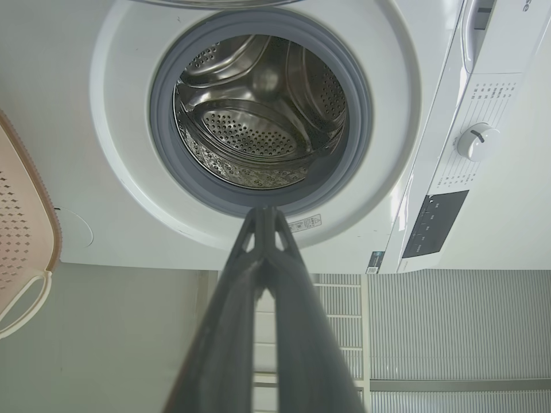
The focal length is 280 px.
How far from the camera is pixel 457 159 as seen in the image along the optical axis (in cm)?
45.3

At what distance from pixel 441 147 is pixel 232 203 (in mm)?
362

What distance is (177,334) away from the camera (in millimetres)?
1403

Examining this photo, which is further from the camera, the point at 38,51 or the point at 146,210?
the point at 146,210

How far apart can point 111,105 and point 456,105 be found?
51.2 centimetres

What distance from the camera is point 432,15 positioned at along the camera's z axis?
33.0 centimetres

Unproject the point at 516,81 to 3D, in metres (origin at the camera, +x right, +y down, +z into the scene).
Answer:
(0.340, -0.177, 0.385)

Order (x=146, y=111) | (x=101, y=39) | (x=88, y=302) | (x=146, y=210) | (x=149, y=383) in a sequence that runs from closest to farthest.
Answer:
(x=101, y=39) < (x=146, y=111) < (x=146, y=210) < (x=88, y=302) < (x=149, y=383)

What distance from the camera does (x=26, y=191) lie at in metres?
0.419

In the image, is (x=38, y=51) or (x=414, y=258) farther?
(x=414, y=258)

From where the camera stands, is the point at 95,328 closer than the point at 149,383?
Yes

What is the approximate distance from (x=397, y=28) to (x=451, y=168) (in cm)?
24.2

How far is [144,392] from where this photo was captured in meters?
1.084

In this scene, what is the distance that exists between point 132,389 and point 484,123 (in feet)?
4.176

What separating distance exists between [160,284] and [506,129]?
1252 mm

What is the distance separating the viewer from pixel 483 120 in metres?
0.415

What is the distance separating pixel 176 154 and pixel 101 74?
15.5 centimetres

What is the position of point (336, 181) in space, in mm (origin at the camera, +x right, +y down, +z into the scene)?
(103, -43, 487)

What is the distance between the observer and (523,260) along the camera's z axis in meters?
0.643

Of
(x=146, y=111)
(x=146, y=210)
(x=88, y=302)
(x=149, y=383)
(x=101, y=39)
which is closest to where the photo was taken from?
(x=101, y=39)

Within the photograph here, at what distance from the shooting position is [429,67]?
1.205ft

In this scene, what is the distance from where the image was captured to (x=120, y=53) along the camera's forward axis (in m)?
0.376

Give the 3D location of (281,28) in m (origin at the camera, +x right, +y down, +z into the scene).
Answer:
(0.007, -0.233, 0.358)
